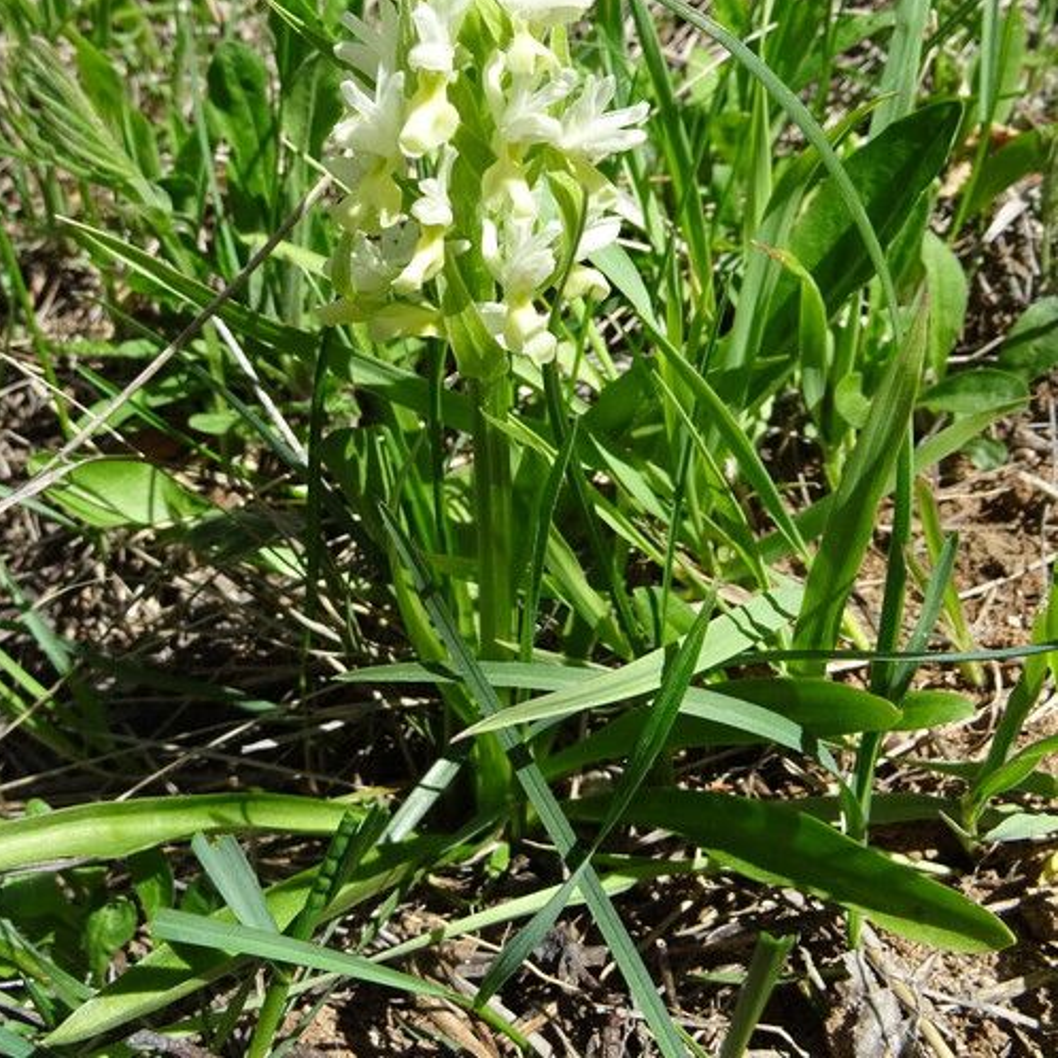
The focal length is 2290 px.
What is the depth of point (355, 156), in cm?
31.6
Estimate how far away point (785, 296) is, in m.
0.41
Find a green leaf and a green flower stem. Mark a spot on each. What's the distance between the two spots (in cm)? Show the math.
Green leaf: pixel (111, 831), depth: about 35.2 cm
Green flower stem: pixel (493, 568), depth: about 35.2 cm
Offset across the image: about 7.1 cm
Depth offset = 35.2 - 35.2 = 0.0 cm
Straight-line distance = sqrt(offset across the image^2 + depth offset^2) = sqrt(7.1^2 + 0.0^2) = 7.1 cm
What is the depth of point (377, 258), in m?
0.32
